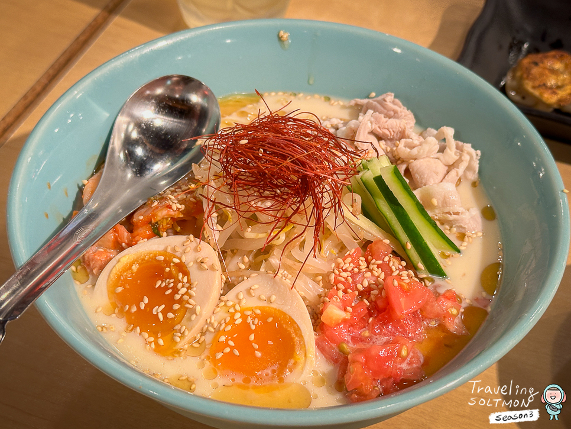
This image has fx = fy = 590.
Input: What distance separates the egg yolk at <151, 295> from the camera? (Unit: cm) Digits only.
Output: 21.5
Input: Guess how far the spot at pixel <275, 181> is from the lens. (Unit: cm) Digits only.
Output: 23.0
Input: Between the spot at pixel <490, 107> and the soft boiled egg half at <262, 344>, what's closest to the camera?
Output: soft boiled egg half at <262, 344>
Input: What's the depth of the cucumber slice at <402, 226> in this frame? (Unit: cm) Digits only.
Output: 23.1
Input: For the log: distance between the cucumber slice at <402, 226> and the egg yolk at <151, 295>? (Unit: cm) Digits only.
Output: 9.9
Input: How far is the spot at pixel <346, 287> from me, looking through this camera? (Unit: cm) Digits only.
Output: 22.1
Input: Give me the range from the camera to the spot at pixel <380, 310>. (Unit: cm) Digits only.
Output: 21.6
